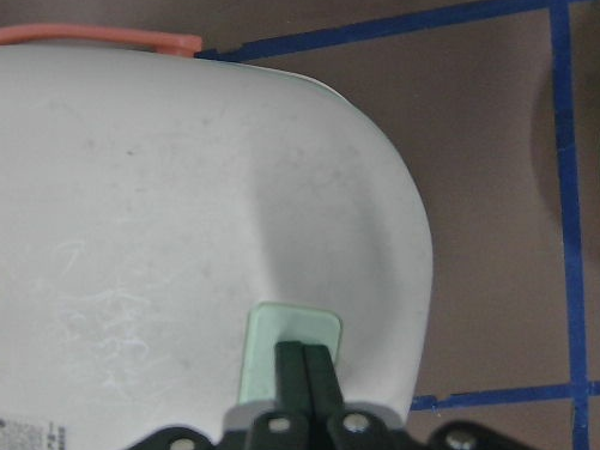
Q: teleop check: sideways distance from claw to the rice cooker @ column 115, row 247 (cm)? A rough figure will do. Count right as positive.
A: -5
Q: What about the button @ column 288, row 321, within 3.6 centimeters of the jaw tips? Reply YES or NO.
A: YES
